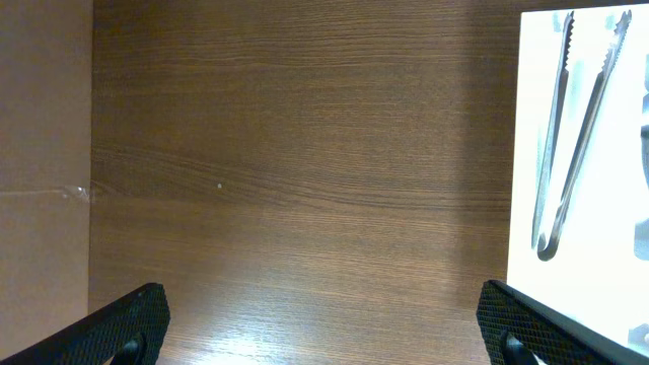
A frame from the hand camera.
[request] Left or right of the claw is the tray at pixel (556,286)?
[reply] My answer: right.
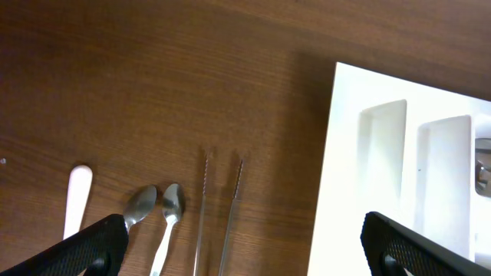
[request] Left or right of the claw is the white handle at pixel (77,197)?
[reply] My answer: left.
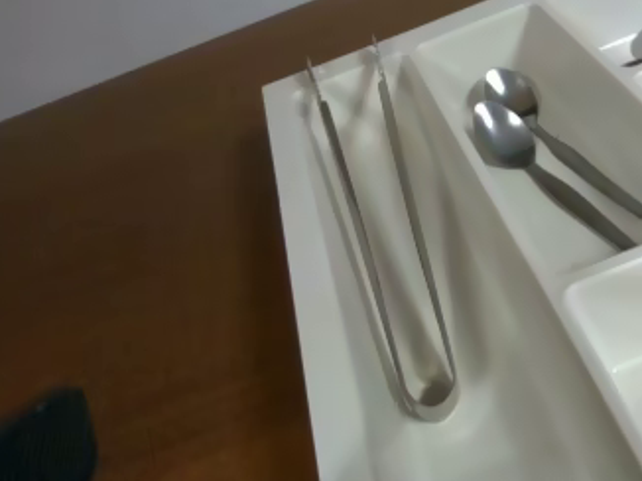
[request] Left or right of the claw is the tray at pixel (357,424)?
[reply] My answer: left.
